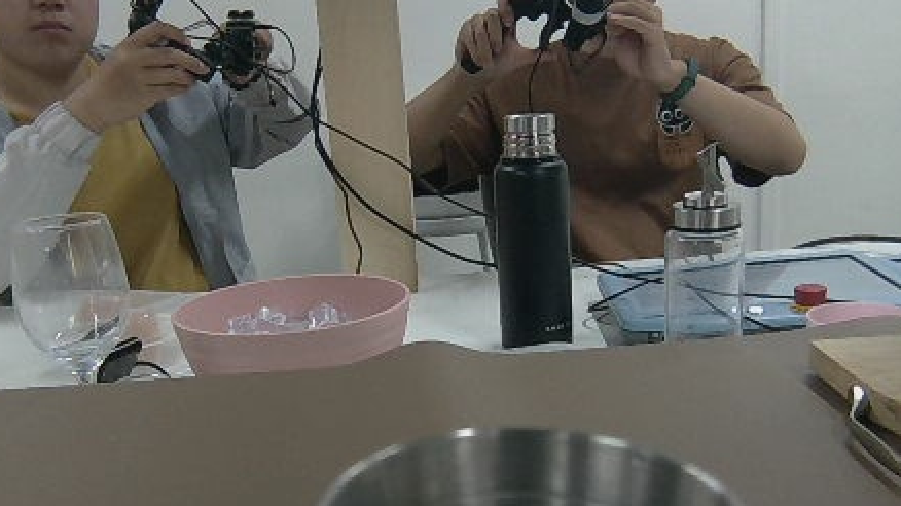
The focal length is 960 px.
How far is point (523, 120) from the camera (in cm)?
87.8
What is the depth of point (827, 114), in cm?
248.0
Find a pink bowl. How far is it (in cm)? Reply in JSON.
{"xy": [354, 297], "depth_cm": 86.0}
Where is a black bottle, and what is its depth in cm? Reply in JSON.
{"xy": [531, 194], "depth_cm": 88.1}
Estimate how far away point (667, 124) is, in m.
1.532
